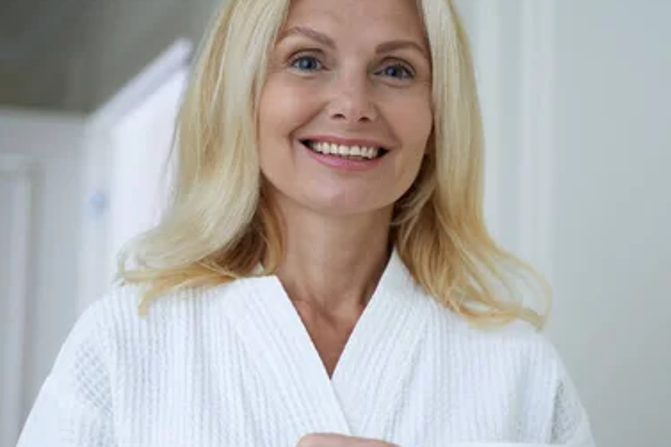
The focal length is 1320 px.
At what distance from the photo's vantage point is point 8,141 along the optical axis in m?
3.74

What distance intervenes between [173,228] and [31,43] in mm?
4012

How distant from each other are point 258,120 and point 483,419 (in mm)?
384

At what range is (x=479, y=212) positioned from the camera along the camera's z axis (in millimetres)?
1504

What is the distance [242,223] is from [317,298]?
0.11 metres

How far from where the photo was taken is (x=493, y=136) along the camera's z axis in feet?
6.89

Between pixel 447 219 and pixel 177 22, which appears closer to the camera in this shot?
pixel 447 219

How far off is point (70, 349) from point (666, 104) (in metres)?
0.81

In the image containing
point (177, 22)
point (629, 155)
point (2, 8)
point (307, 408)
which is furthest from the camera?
point (2, 8)

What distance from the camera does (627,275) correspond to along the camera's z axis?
1.71 metres

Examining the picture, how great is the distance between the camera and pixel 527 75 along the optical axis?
200cm

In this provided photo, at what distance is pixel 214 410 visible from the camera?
126 centimetres

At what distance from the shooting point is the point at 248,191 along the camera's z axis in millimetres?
1386

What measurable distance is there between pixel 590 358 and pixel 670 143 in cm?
34

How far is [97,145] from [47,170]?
159 millimetres

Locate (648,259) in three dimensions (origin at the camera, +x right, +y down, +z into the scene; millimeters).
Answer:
(395, 45, 1663)

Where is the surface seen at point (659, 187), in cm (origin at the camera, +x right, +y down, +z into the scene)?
(40, -4, 165)

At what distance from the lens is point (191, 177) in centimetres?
146

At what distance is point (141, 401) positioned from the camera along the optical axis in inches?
49.8

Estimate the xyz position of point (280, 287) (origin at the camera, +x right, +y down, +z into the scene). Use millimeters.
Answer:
(-58, 67, 1373)

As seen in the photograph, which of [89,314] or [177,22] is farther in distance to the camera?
[177,22]

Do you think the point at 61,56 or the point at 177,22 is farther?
the point at 61,56

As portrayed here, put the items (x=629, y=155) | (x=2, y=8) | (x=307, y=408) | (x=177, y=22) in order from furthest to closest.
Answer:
(x=2, y=8), (x=177, y=22), (x=629, y=155), (x=307, y=408)
